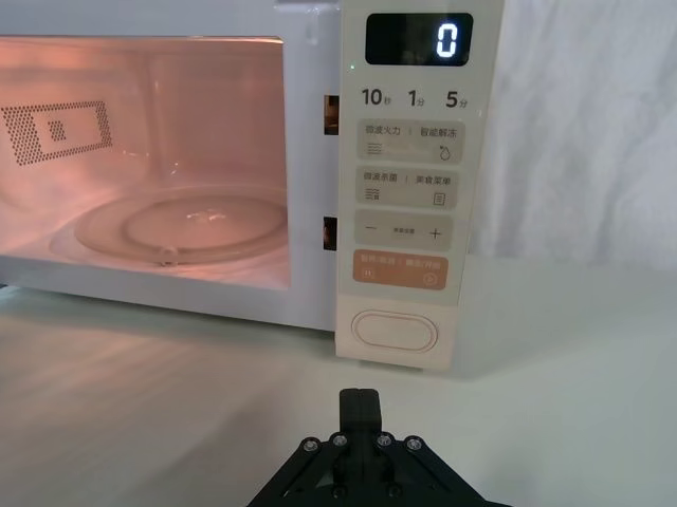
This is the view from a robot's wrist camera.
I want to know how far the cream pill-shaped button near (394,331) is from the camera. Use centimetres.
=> 27.6 cm
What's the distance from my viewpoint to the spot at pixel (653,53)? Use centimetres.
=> 44.6 cm
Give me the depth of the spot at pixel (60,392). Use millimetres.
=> 276 mm
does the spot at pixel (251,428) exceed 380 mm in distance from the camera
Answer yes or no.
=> no
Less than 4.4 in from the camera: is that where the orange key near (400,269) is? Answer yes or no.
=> no
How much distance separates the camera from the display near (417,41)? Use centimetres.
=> 20.6 cm
